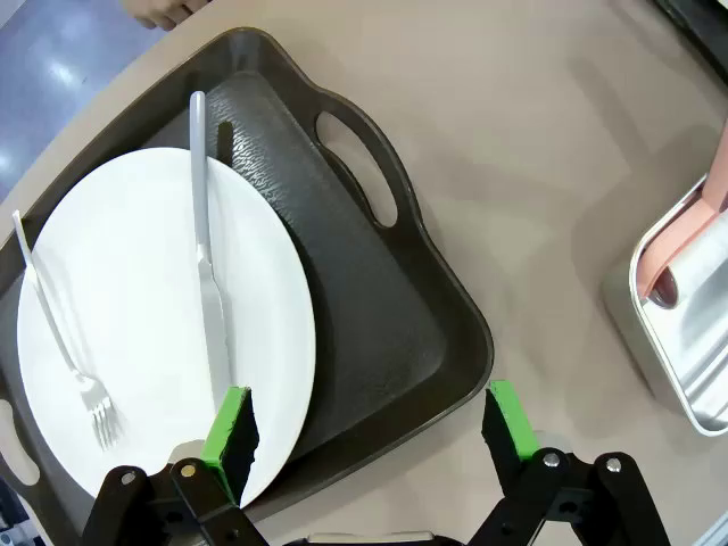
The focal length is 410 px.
1. Is the spot at pixel <249, 96> less than 0.12 m away from where the picture was taken?
no
2. Distance from camera: which is greater, the spot at pixel <358, 449> or the spot at pixel <220, 148>?
When the spot at pixel <358, 449> and the spot at pixel <220, 148> are compared by camera distance, the farther is the spot at pixel <220, 148>.
3. Estimate how far from the lens the spot at pixel <142, 337> is.
The z-distance from the camera to the spot at pixel <142, 337> is 0.245 m.
4. In this picture, how far from the camera is the spot at pixel <88, 190>?
Seen from the camera, the spot at pixel <88, 190> lies at a depth of 0.251 m.
5. Guess how far the spot at pixel <424, 341> is from the lens.
Relative to the camera, the spot at pixel <424, 341> sits at a depth of 0.230 m.
6. Say the depth of the spot at pixel <719, 296>.
The spot at pixel <719, 296> sits 0.213 m from the camera.
